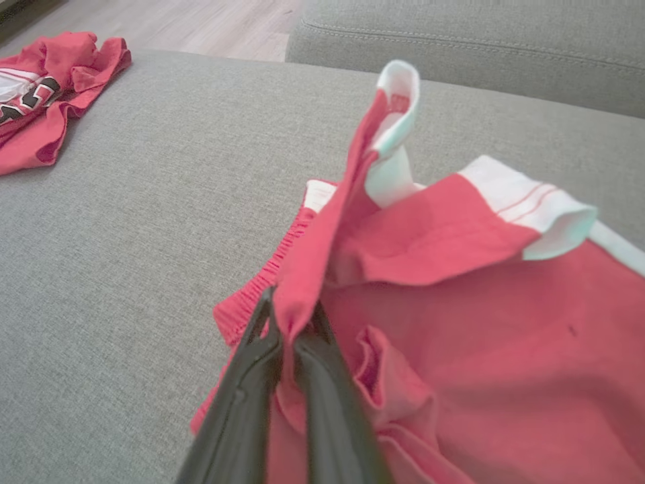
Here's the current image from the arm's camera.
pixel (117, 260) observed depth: 19cm
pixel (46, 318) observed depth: 17cm
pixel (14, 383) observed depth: 16cm
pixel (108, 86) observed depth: 33cm
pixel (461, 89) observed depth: 28cm
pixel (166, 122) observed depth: 27cm
